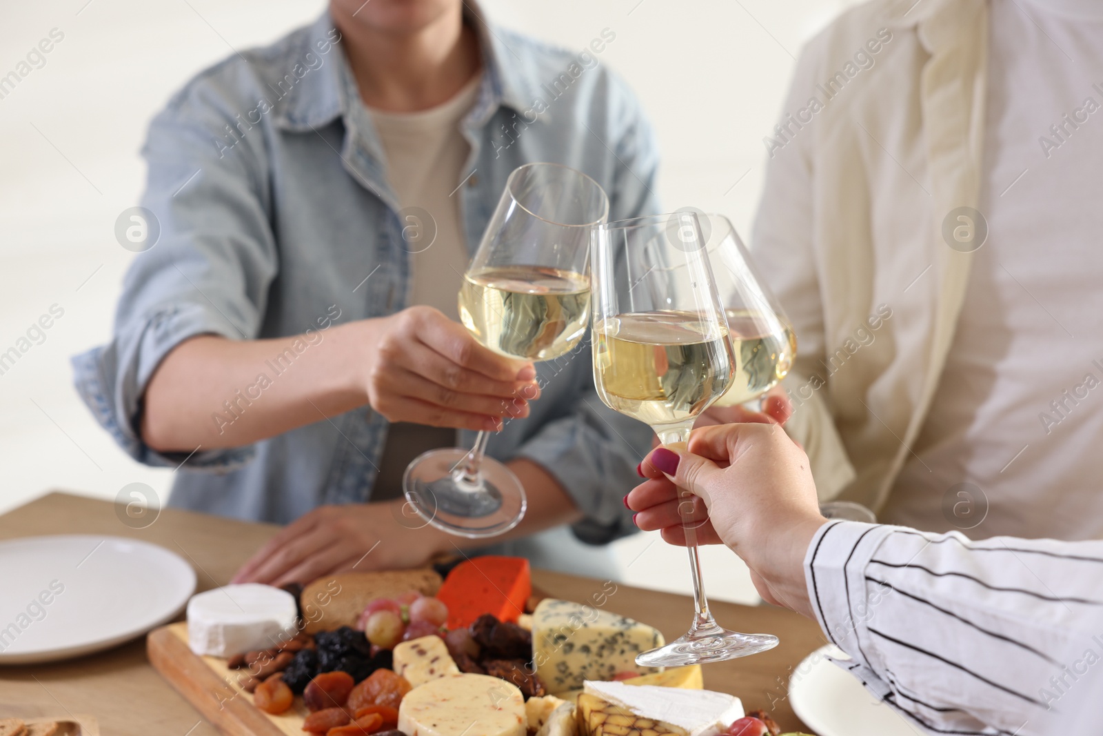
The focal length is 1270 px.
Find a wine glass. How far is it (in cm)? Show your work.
Position in the image: (666, 374)
Edges: (643, 219), (709, 659)
Apparent size = √((709 − 643)² + (659 − 219)²) = 445 px
Real size ≈ 20.8 cm
Distance = focal length × real size ÷ apparent size = 1270 × 20.8 ÷ 445 = 59.4 cm
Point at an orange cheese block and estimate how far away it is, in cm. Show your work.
Position in the image: (487, 590)
Edges: (441, 601), (531, 577)
Apparent size = √((531 − 441)² + (601 − 577)²) = 93 px
Real size ≈ 5.7 cm
Distance = focal length × real size ÷ apparent size = 1270 × 5.7 ÷ 93 = 77.8 cm
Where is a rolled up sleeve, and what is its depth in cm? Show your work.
Position in the image: (185, 266)
Edges: (136, 458), (229, 97)
Apparent size = √((229 − 136)² + (458 − 97)²) = 373 px
Real size ≈ 27.3 cm
Distance = focal length × real size ÷ apparent size = 1270 × 27.3 ÷ 373 = 93.0 cm
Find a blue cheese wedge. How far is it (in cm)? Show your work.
Position in the image: (586, 645)
Edges: (533, 643), (662, 645)
Apparent size = √((662 − 533)² + (645 − 643)²) = 129 px
Real size ≈ 7.3 cm
Distance = focal length × real size ÷ apparent size = 1270 × 7.3 ÷ 129 = 71.9 cm
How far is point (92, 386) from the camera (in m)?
0.904
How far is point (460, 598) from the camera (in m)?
0.780
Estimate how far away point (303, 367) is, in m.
0.806
